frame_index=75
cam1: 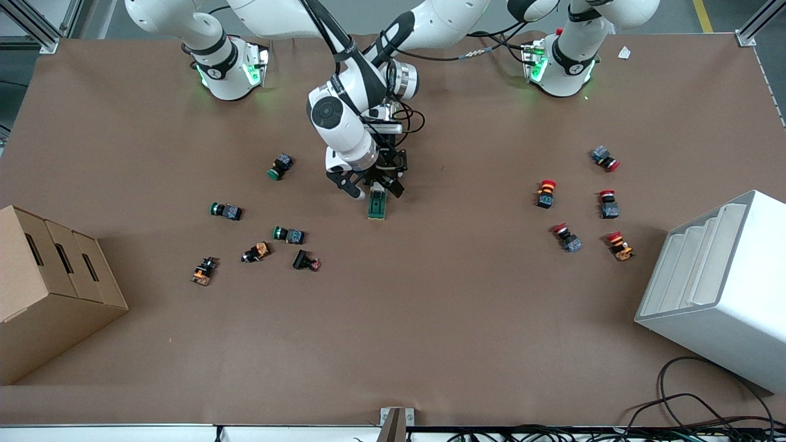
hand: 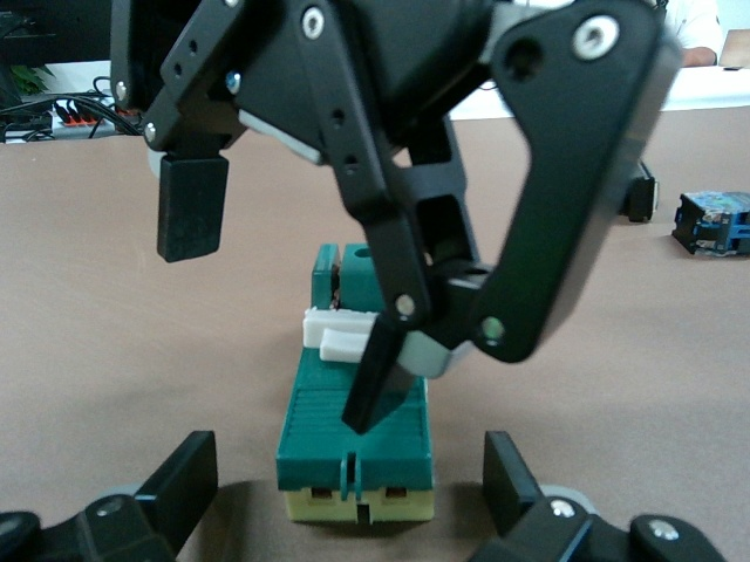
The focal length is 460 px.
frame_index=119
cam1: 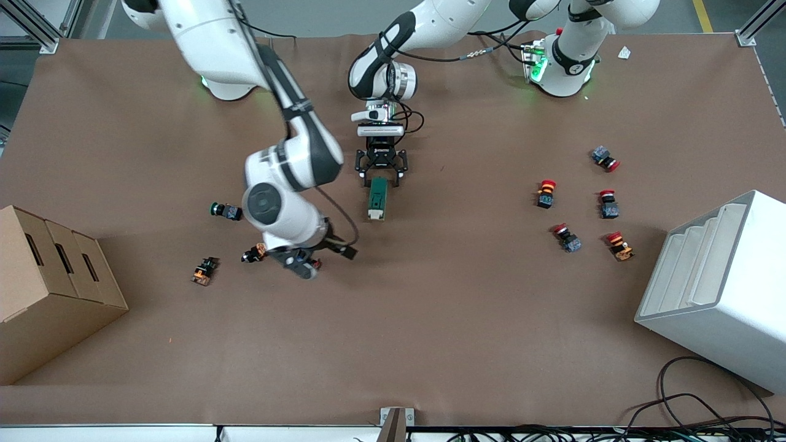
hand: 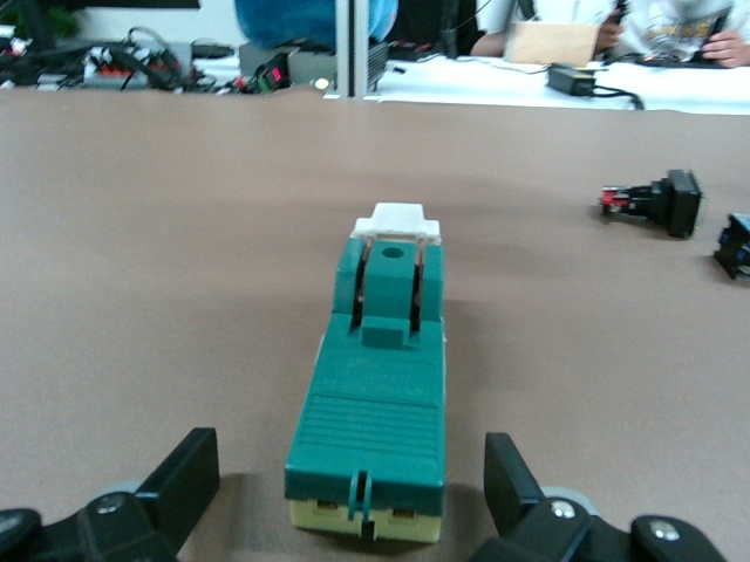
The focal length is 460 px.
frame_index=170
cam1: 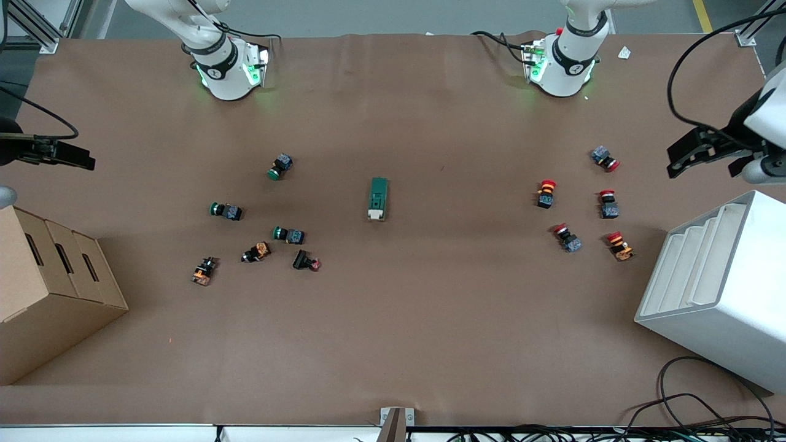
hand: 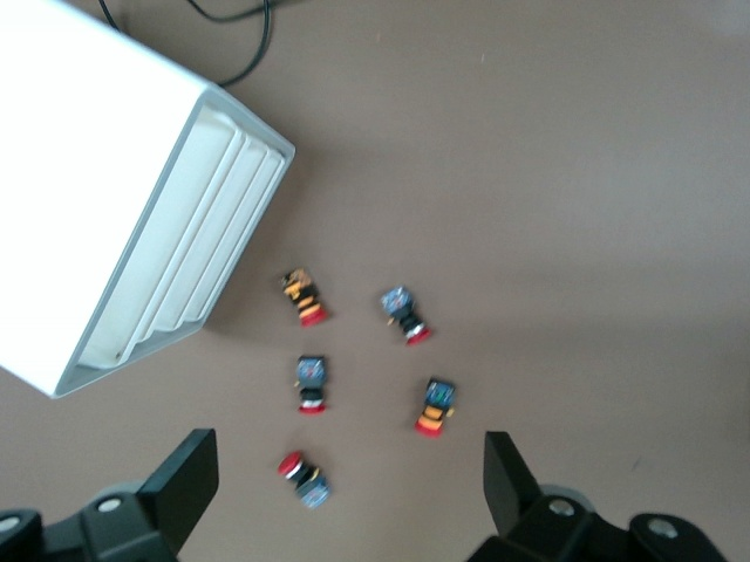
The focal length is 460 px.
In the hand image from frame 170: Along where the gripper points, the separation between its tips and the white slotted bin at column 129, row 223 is 7 in.
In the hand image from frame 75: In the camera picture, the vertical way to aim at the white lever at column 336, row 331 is up.
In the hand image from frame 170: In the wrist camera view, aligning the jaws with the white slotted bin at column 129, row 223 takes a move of 7 in to the left and 4 in up.
